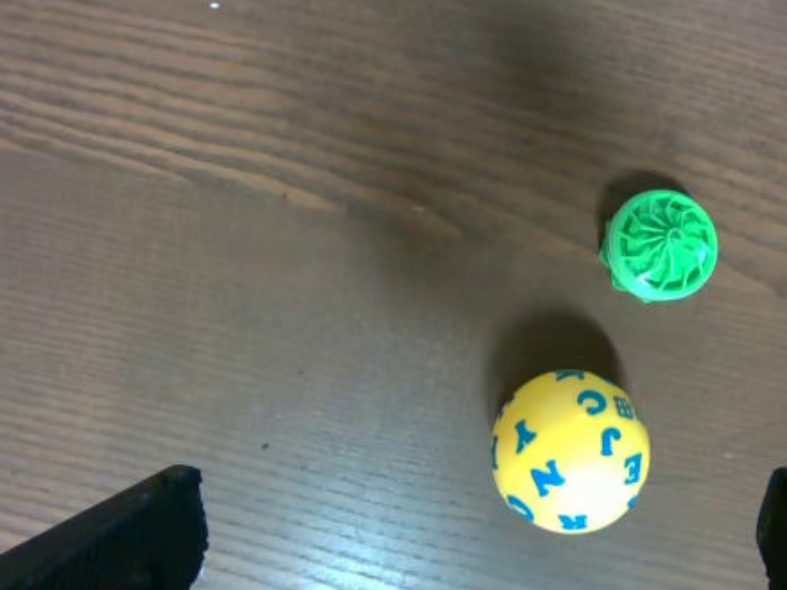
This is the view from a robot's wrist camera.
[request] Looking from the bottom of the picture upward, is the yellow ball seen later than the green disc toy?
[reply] no
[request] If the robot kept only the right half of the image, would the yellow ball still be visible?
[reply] yes
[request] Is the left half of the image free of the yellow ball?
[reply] yes
